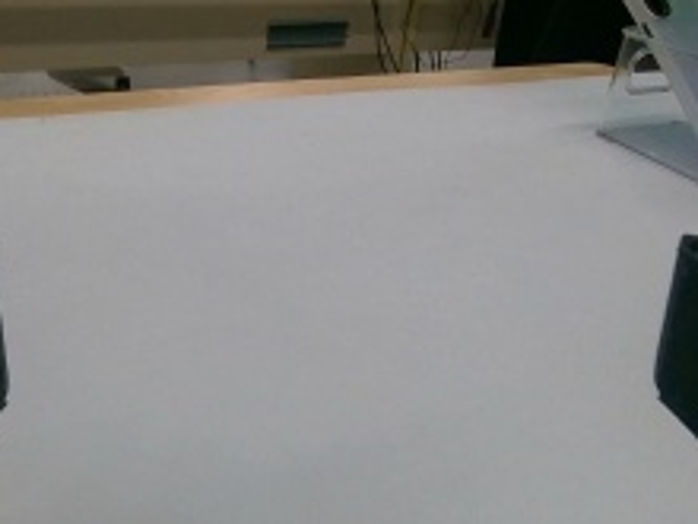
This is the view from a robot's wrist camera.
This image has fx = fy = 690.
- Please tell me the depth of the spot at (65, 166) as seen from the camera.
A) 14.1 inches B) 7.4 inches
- A
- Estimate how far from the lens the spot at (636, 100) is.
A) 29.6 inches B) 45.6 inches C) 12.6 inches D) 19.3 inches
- D
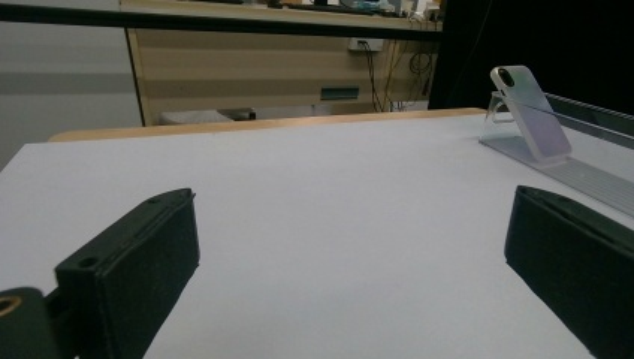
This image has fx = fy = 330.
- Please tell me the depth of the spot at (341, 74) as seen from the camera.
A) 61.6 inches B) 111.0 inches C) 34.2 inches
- A
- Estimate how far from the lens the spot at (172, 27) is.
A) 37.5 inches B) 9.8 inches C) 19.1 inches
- A
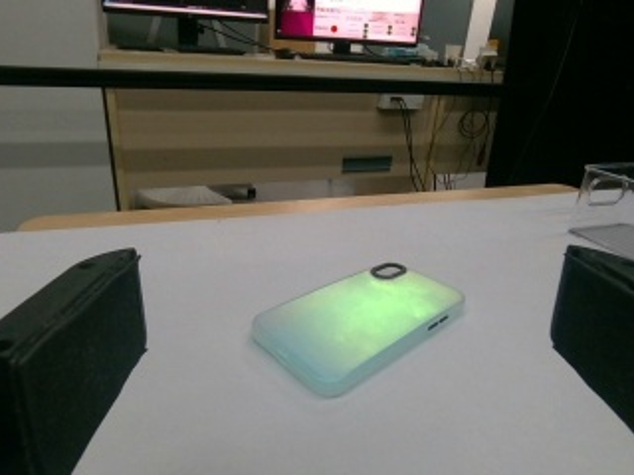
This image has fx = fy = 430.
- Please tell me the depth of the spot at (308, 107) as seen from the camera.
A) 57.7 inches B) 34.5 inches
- A
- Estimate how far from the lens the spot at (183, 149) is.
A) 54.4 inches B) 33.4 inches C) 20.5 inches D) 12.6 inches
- A
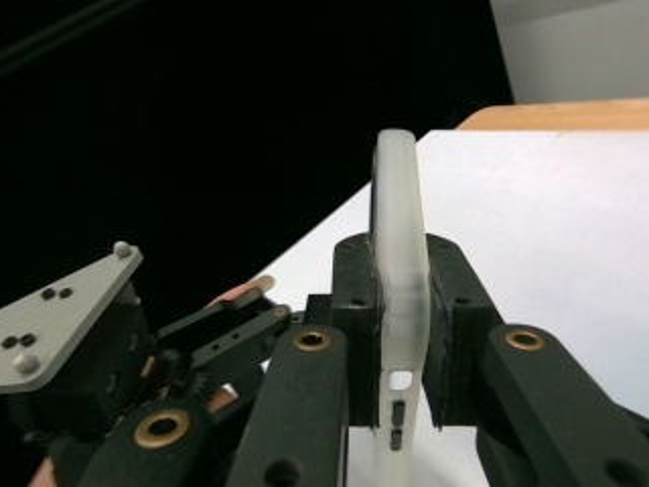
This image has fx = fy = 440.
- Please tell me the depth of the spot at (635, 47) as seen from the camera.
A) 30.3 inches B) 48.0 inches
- B
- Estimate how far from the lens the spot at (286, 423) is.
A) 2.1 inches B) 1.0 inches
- A
